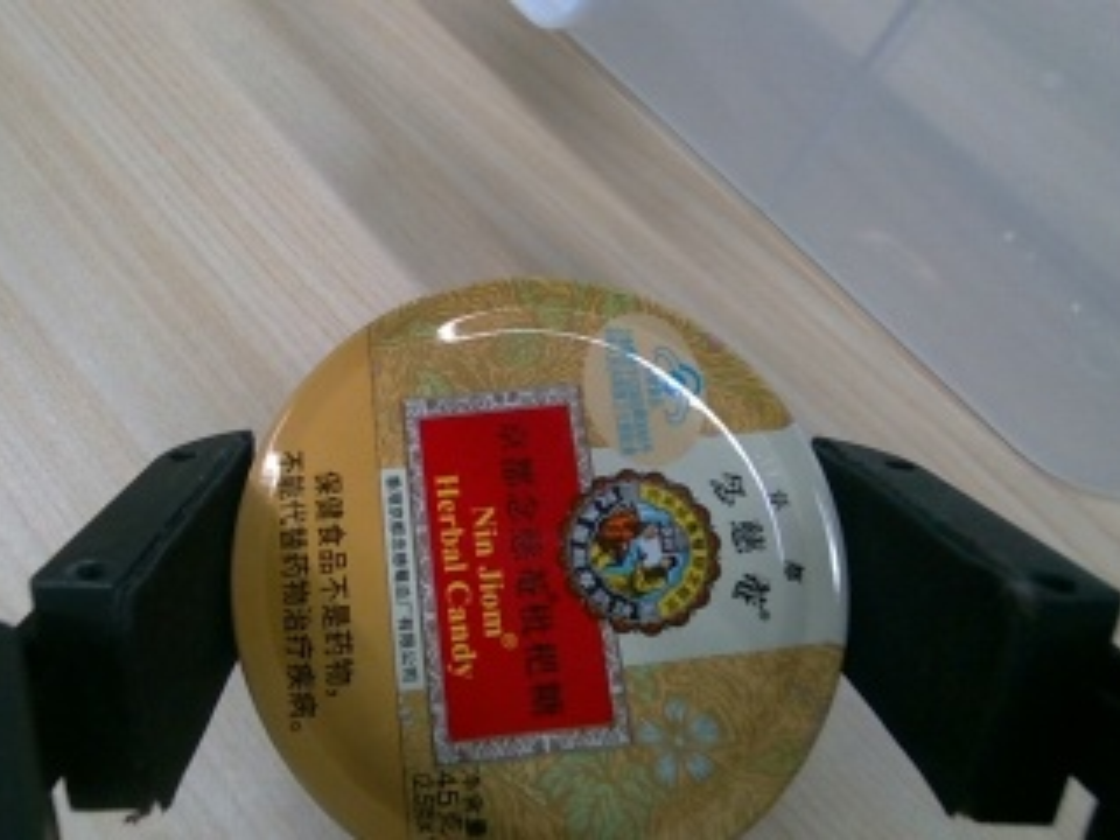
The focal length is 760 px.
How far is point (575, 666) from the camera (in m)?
0.076
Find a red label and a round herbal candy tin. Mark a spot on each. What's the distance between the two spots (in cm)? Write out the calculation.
Red label: at (526, 684), depth ≈ 7.6 cm
Round herbal candy tin: at (540, 617), depth ≈ 7.7 cm
Difference across the image ≈ 0.7 cm
Depth difference = 7.7 − 7.6 = 0.1 cm
Total distance = √(difference across the image² + depth difference²) = √(0.7² + 0.1²) = 0.7 cm
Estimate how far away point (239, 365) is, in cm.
14.4
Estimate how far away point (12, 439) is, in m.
0.140
